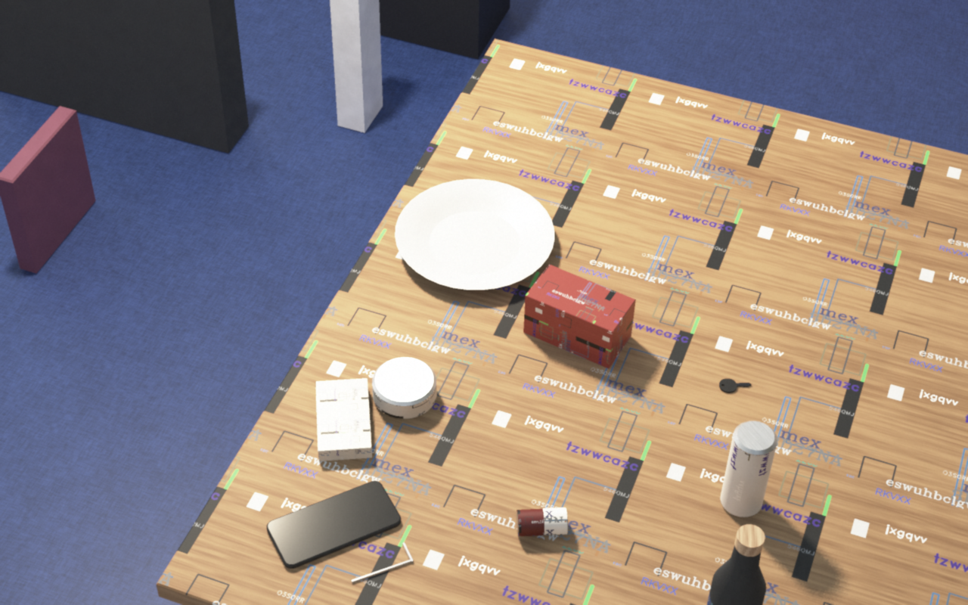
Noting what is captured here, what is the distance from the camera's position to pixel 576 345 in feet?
7.132

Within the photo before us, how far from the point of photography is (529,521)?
1956 millimetres

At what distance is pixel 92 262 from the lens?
358.6cm

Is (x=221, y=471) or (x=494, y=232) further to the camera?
(x=221, y=471)

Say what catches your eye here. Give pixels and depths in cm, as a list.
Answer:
- key [731, 385]: 215.1 cm

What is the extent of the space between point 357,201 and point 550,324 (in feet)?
5.362

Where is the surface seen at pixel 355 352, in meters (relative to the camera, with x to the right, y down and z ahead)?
(-0.175, 0.069, 2.184)

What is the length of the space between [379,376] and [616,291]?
384mm

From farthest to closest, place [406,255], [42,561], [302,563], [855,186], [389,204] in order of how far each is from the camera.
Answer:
1. [389,204]
2. [42,561]
3. [855,186]
4. [406,255]
5. [302,563]

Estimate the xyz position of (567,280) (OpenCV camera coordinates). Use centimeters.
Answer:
(11.4, -3.1, 218.1)

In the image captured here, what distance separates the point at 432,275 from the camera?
2261mm

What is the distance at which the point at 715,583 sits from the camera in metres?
1.763

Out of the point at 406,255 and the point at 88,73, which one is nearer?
the point at 406,255

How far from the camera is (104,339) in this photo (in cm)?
342.6

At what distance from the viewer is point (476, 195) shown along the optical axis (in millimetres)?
2387

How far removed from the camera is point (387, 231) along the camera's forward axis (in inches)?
92.54

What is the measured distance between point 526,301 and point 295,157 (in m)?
1.786

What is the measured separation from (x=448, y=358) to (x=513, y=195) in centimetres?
32.4
